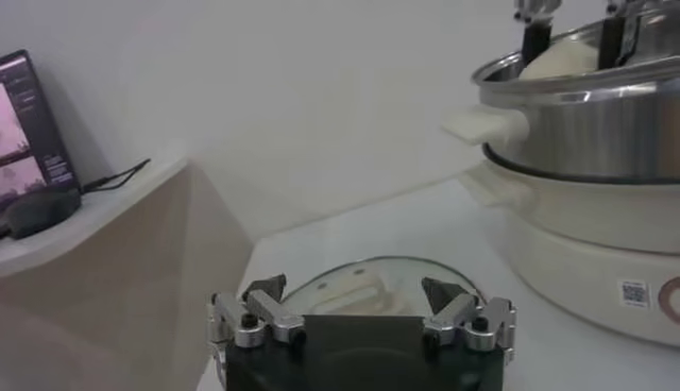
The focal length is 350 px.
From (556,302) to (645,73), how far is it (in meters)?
0.21

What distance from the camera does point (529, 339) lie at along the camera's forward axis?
311 mm

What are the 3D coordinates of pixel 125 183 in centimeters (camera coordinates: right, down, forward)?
(-35.2, -2.2, 56.6)

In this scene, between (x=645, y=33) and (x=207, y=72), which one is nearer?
(x=645, y=33)

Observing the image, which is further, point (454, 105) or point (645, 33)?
point (454, 105)

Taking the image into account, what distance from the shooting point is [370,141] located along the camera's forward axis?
643 millimetres

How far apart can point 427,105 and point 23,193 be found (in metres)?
0.73

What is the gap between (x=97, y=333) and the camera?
80.2 cm

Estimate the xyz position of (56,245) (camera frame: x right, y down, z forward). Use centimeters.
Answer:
(-30.0, 5.2, 36.4)

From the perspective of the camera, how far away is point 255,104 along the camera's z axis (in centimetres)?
61.9

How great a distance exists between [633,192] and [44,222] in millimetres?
594

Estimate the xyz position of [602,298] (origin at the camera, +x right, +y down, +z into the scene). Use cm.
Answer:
(20.8, 8.1, 27.5)

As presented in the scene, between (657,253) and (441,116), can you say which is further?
(441,116)

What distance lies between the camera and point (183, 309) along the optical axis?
780 mm

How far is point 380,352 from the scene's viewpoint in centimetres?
13.8

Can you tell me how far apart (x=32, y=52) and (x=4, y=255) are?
1.381 feet

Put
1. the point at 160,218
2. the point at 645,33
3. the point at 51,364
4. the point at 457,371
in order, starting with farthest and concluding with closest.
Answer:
1. the point at 51,364
2. the point at 160,218
3. the point at 645,33
4. the point at 457,371

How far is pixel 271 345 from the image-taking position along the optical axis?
0.467 feet

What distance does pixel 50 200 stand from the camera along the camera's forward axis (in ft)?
1.47

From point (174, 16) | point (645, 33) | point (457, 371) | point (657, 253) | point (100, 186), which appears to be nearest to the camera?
point (457, 371)

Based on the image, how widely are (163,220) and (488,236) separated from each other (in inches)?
23.75

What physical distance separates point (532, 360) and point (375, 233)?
312 millimetres

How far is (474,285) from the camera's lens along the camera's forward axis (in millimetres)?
391
